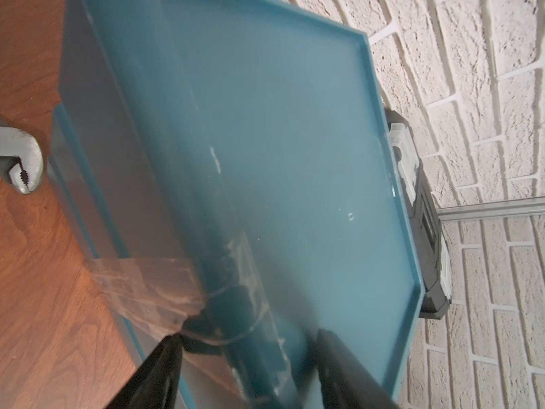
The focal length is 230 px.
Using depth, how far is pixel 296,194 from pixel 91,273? 22.4 cm
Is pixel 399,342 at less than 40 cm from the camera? yes
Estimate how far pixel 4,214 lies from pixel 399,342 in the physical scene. 32.0 cm
